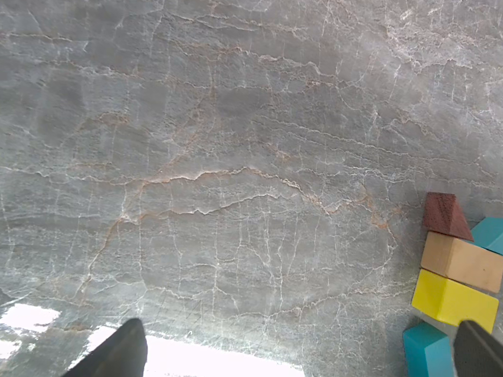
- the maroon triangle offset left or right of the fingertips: 4.5 in right
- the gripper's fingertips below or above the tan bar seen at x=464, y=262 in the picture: Below
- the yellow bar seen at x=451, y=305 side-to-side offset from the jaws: 4.6 in right
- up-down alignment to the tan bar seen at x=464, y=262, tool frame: 3.6 in down
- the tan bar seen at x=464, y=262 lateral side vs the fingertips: Right
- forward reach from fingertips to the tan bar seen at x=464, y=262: 4.8 in
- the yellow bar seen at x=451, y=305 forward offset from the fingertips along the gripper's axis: 4.1 in
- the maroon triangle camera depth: 9.8 in
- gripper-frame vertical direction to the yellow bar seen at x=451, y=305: Down
